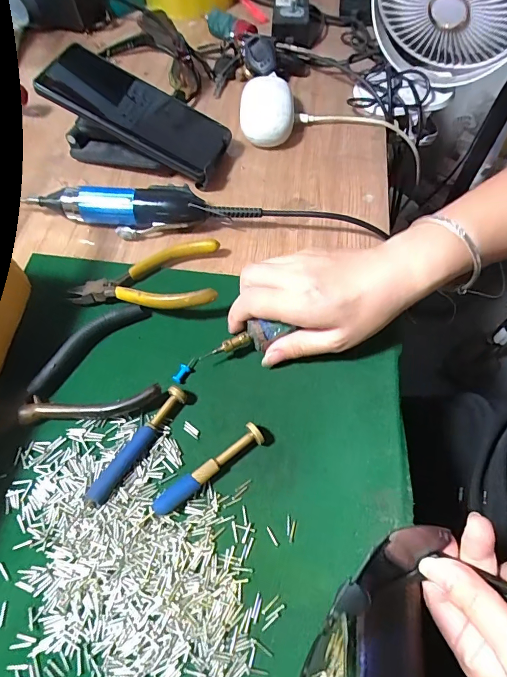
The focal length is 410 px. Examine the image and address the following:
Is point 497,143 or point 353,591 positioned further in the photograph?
point 497,143

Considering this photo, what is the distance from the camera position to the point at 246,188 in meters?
0.398

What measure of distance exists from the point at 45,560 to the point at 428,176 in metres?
1.490

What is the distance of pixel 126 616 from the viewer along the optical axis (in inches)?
8.77

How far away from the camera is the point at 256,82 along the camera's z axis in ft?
1.425

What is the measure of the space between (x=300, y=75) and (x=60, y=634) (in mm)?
582

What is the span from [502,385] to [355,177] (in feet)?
3.332

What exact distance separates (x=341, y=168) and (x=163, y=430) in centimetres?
30.7

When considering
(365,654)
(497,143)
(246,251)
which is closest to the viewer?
(365,654)

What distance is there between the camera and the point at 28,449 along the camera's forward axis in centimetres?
27.1

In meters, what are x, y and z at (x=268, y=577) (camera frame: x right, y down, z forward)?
(0.009, 0.137, 0.234)

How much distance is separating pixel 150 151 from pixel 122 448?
0.266 m

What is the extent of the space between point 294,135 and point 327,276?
0.246 m

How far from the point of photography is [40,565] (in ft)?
0.777

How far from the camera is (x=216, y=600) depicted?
0.742ft

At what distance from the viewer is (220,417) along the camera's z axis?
0.281 meters

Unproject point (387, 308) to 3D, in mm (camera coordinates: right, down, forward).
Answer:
(87, -19, 264)

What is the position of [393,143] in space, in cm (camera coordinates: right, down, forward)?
(15.9, -22.1, 46.2)

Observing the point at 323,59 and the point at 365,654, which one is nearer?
the point at 365,654

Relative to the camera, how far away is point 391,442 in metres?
0.270

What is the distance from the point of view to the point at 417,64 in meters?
0.469

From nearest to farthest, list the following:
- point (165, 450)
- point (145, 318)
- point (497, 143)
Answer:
point (165, 450), point (145, 318), point (497, 143)

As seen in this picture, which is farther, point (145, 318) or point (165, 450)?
point (145, 318)
